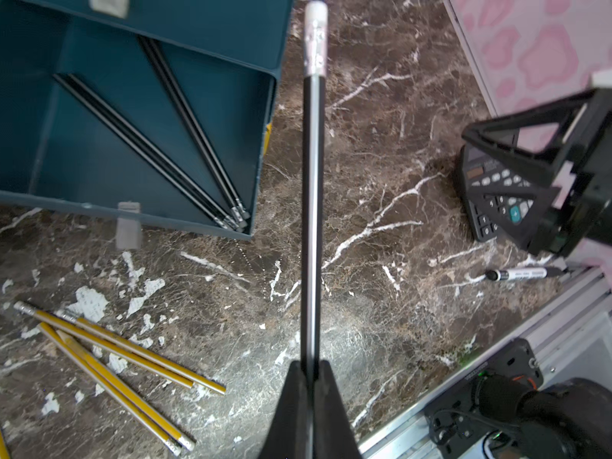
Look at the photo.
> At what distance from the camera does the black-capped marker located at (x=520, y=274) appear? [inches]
15.4
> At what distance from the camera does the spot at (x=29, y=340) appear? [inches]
10.3
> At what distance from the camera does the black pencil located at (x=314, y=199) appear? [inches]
3.2
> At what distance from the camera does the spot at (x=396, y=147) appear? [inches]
15.3
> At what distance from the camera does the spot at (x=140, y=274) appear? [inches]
11.5
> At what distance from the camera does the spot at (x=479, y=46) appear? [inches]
19.9
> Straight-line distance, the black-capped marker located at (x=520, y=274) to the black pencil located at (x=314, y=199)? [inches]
18.0
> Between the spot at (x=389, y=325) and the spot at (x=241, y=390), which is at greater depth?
spot at (x=389, y=325)
